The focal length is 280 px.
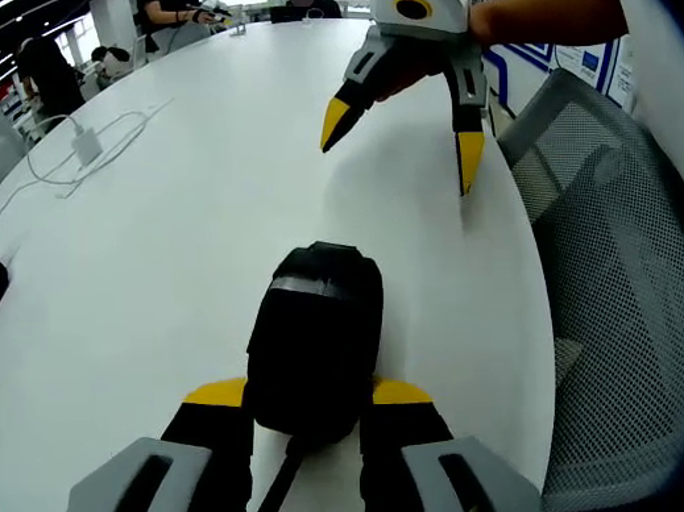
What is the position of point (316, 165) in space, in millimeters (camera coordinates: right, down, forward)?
(-25, -94, 277)

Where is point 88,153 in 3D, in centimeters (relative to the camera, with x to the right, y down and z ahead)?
(-40.2, -16.7, 28.7)

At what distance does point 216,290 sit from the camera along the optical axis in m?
0.189

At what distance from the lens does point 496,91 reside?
7.931 feet

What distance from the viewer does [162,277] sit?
0.192m

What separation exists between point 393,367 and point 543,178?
0.955 ft

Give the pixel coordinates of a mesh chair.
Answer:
(621,258)

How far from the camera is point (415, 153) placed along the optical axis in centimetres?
29.9

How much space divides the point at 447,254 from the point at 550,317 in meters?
0.111

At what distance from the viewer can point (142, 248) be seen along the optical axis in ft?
0.679

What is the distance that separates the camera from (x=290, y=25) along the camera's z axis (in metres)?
1.046

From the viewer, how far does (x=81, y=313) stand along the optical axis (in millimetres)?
162

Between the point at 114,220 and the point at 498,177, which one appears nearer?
the point at 114,220

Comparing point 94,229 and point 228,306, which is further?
point 94,229

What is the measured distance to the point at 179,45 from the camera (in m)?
0.955

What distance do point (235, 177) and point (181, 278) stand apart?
0.408ft

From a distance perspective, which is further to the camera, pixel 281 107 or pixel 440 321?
pixel 281 107

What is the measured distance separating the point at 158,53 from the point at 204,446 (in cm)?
165.6
